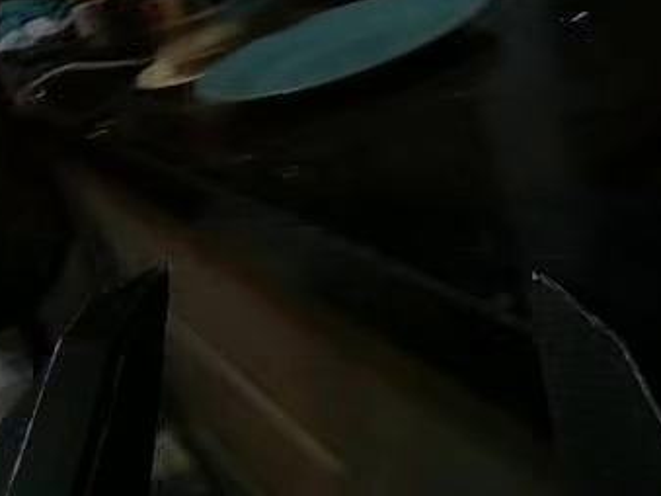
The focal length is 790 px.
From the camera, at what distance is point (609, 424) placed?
9.0 centimetres

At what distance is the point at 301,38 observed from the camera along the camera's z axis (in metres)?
0.614

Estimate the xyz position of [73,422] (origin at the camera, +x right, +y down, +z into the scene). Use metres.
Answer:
(-0.025, 0.017, 0.077)

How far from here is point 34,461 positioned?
7.4 centimetres

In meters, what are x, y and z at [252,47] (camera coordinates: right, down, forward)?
(-0.063, -0.162, 0.630)

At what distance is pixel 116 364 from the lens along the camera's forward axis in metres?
0.083

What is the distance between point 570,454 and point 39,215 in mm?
912

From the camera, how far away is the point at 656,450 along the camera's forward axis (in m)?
0.081

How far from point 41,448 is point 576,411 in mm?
60

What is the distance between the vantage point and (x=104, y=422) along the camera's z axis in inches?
3.03

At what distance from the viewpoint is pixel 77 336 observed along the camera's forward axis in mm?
91

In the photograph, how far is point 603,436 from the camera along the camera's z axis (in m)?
0.091

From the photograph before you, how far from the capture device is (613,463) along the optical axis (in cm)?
8.8

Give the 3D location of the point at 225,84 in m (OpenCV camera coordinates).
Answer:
(-0.073, -0.113, 0.538)
